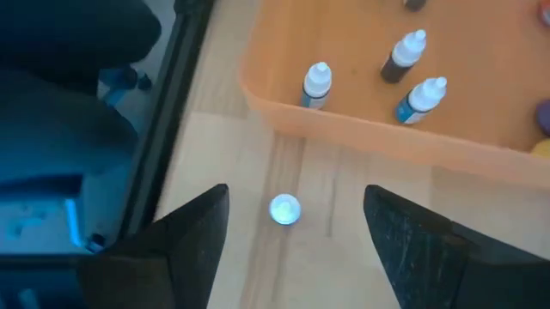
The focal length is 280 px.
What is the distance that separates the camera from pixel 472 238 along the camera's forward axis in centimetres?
6.5

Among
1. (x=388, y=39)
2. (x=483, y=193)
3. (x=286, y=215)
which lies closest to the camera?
(x=286, y=215)

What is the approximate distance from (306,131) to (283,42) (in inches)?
3.29

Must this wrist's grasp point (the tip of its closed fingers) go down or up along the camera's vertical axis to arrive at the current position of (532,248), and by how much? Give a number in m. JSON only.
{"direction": "down", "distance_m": 0.044}

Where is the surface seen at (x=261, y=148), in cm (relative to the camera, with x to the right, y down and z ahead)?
(-1.0, -0.4, 20.6)

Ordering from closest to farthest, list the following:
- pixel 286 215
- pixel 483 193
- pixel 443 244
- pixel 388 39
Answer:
pixel 443 244, pixel 286 215, pixel 483 193, pixel 388 39

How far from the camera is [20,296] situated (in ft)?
0.117

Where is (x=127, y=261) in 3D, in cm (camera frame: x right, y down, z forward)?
(-2.5, 1.8, 4.6)

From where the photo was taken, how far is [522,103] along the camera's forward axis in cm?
20.7

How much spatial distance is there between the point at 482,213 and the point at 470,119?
6.8 centimetres

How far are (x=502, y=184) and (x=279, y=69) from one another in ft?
0.595

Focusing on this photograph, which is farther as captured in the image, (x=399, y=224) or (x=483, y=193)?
(x=483, y=193)

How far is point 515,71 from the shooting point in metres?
0.213

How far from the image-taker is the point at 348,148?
0.204 m

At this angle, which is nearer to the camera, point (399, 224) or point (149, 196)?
point (399, 224)

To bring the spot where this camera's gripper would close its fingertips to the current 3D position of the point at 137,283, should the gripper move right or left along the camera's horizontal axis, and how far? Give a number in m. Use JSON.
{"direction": "left", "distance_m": 0.034}

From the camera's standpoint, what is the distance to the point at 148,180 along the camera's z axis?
0.197 metres

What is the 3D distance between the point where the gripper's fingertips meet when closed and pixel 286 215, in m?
0.052

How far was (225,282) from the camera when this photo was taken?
0.185 metres

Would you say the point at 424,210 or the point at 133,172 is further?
the point at 133,172

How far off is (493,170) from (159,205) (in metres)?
0.227

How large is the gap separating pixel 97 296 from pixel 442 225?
7.5 cm

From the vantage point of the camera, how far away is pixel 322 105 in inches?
8.00

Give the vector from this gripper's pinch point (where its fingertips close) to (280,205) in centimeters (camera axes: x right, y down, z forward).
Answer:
(-0.7, 1.1, 5.1)

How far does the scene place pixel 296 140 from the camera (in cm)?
20.6

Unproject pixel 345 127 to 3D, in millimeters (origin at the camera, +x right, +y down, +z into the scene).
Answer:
(40, -15, 158)
